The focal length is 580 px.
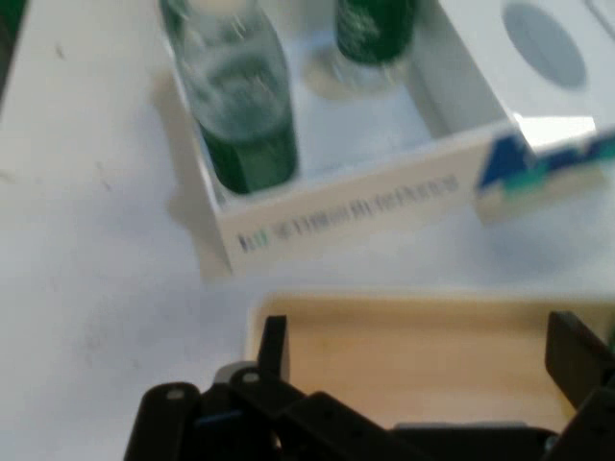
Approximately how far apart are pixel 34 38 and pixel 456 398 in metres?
0.474

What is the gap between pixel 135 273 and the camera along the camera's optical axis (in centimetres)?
40.8

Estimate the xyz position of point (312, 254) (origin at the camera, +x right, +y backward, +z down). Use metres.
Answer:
(0.003, -0.410, 0.017)

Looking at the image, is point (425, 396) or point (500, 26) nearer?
point (425, 396)

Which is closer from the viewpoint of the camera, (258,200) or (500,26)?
(258,200)

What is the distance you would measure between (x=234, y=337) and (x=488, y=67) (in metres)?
0.244

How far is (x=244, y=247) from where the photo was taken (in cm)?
37.1

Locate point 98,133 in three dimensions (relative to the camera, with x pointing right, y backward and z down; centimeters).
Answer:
(-17.0, -47.4, -7.8)

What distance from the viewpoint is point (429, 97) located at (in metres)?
0.474

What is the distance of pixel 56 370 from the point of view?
0.375 metres

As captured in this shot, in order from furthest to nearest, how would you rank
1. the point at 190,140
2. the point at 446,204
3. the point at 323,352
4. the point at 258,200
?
the point at 190,140
the point at 446,204
the point at 323,352
the point at 258,200

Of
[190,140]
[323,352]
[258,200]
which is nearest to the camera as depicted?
[258,200]

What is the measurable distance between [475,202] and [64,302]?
29.8 centimetres

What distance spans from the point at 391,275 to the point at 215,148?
0.481ft

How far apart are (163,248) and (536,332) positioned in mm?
258

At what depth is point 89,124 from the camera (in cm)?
48.0

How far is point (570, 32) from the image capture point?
1.324 feet

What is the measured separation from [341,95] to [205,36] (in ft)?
0.643

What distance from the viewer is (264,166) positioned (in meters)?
0.381

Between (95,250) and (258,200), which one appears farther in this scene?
(95,250)

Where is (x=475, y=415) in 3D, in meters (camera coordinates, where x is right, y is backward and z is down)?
(0.100, -0.351, 0.111)

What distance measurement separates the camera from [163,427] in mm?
111

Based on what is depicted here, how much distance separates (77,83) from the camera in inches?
19.84
